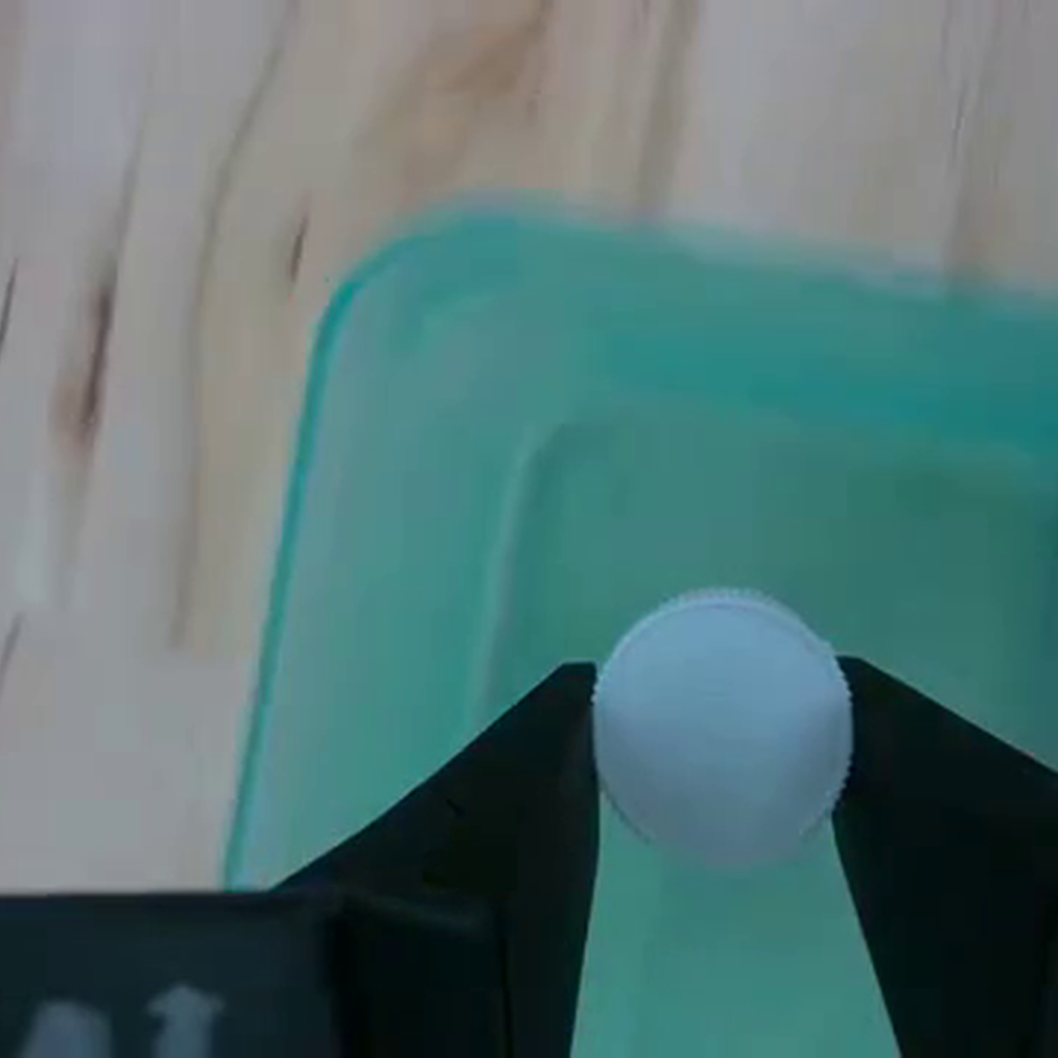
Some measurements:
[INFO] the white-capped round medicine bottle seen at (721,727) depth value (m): 0.09
